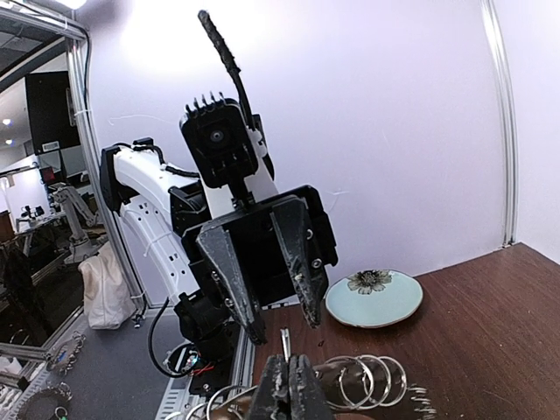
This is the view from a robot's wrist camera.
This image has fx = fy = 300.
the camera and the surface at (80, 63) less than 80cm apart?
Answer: Yes
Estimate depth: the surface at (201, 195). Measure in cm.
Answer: 31.8cm
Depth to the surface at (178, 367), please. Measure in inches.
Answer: 19.0in
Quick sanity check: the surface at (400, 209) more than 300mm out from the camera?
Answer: Yes
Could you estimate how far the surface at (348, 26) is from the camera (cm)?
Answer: 54.3cm
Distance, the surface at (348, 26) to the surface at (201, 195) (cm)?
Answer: 49.1cm
